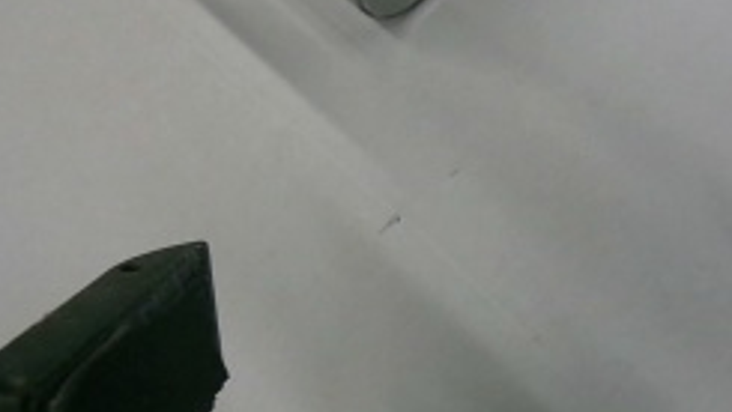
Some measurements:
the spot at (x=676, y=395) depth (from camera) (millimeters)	128
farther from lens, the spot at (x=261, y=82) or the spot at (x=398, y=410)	spot at (x=261, y=82)
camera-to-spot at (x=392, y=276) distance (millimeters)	148
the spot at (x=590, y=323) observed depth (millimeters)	136
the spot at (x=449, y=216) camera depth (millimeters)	150
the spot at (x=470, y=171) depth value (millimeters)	152
